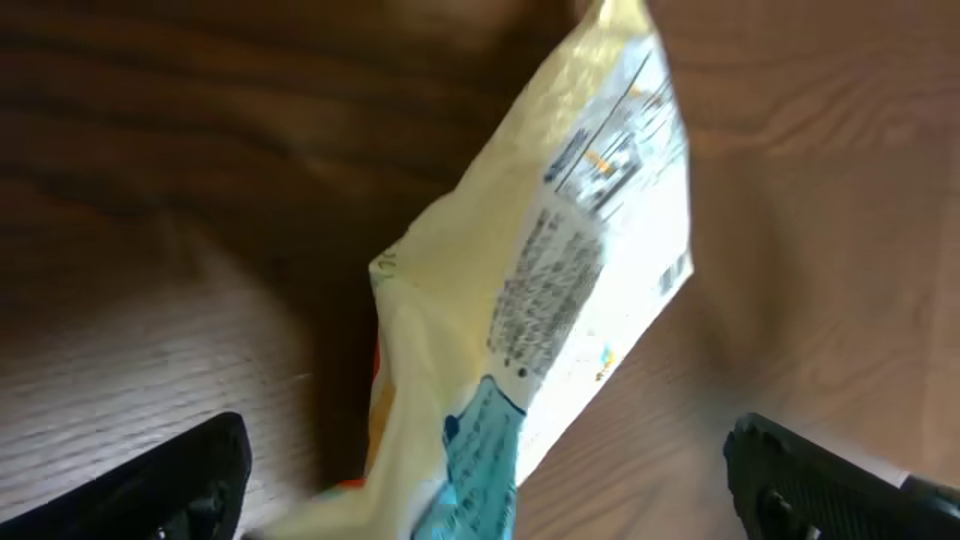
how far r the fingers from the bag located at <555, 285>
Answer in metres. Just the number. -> 0.040
